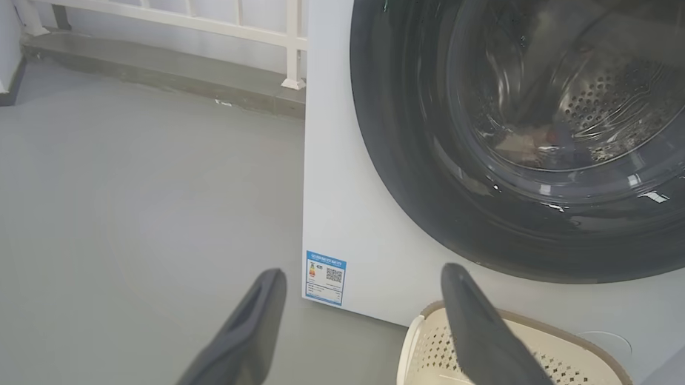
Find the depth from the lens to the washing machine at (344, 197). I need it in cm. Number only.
51.1

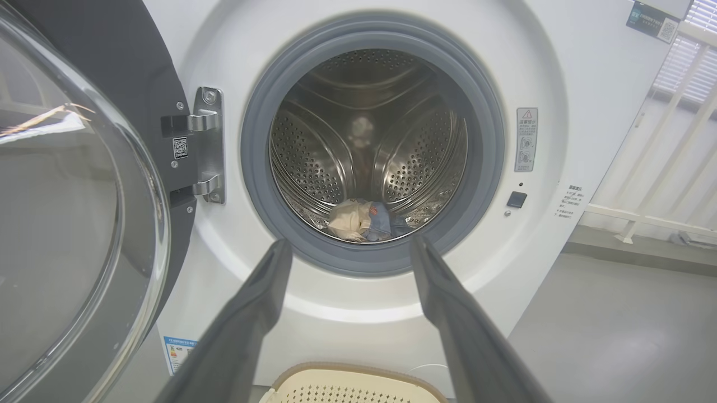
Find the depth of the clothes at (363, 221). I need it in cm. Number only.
53.5

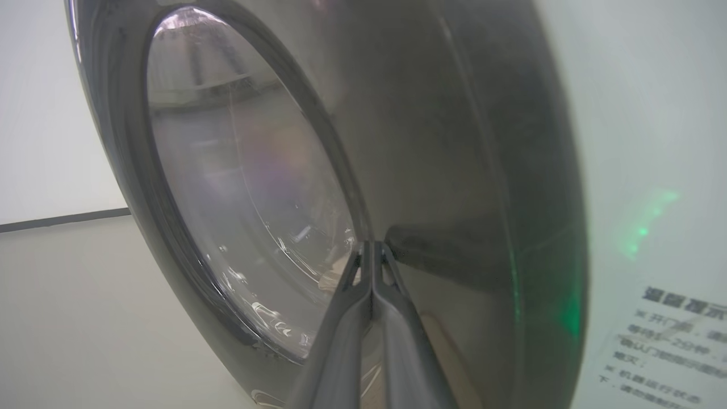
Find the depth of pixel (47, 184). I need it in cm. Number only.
83.8

